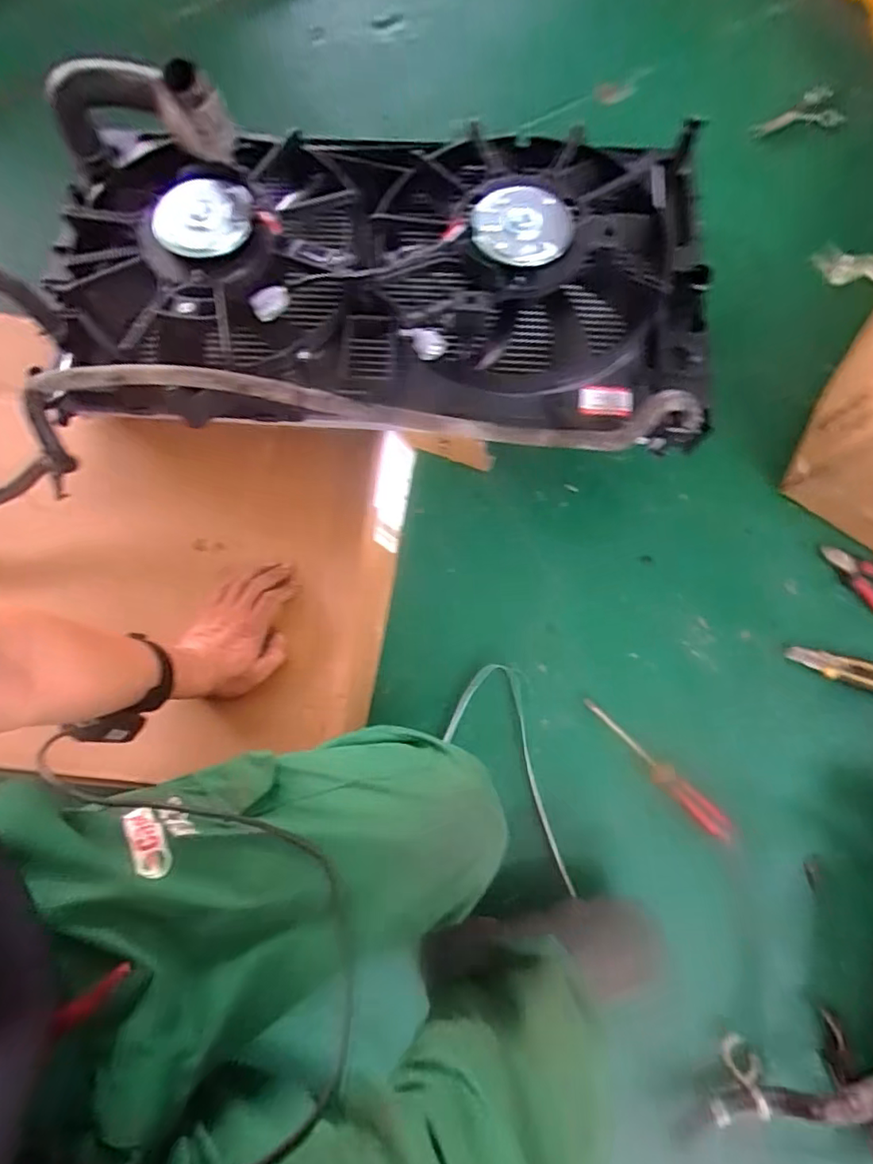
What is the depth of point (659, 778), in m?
0.675
